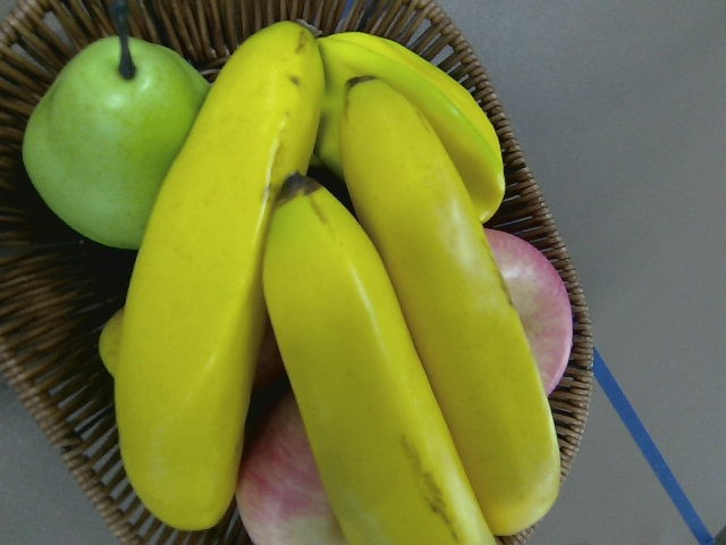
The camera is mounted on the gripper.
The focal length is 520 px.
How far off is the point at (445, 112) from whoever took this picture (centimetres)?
19.7
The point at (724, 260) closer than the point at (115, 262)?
Nope.
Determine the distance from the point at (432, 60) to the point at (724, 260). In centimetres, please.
23.8
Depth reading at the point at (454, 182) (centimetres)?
16.9
